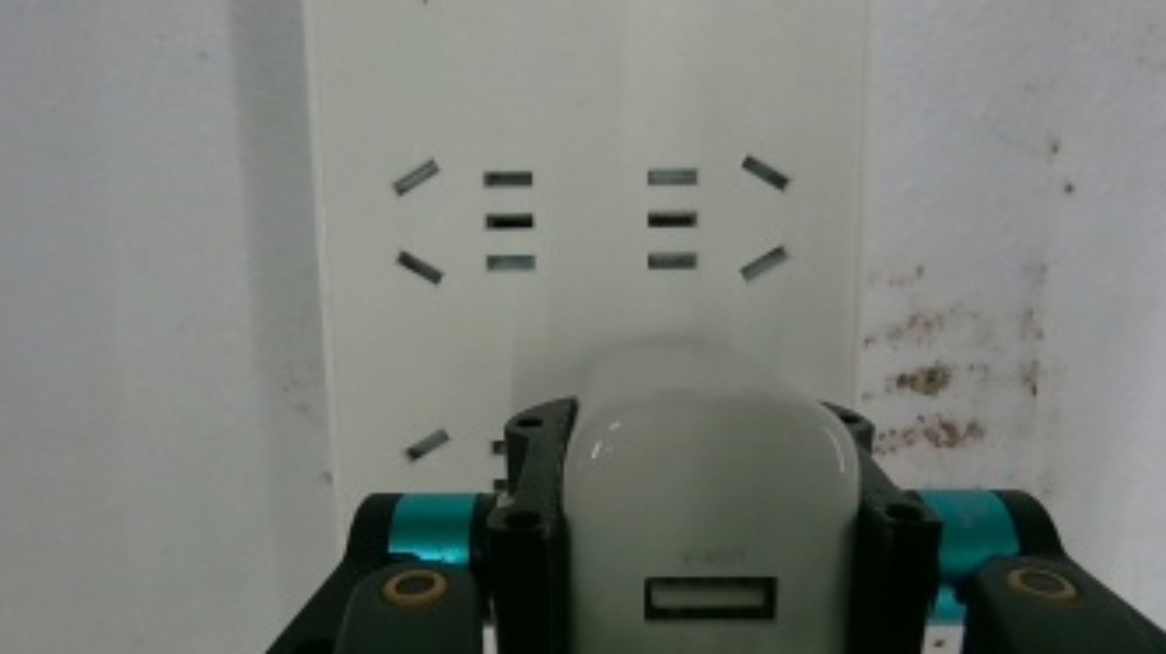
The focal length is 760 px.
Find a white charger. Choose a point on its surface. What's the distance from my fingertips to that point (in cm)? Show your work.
Where the fingertips would meet: at (661, 463), depth: about 11.2 cm
White charger: at (712, 466), depth: about 7.5 cm
Forward = object depth - fingertip depth = 7.5 - 11.2 = -3.7 cm
Right of the fingertips: about 0.2 cm
Down from the fingertips: about -0.2 cm
Total distance = sqrt(forward^2 + right^2 + down^2) = sqrt((-3.7)^2 + 0.2^2 + (-0.2)^2) = 3.7 cm
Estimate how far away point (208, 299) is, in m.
0.149
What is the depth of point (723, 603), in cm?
7.8
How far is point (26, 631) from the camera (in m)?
0.160
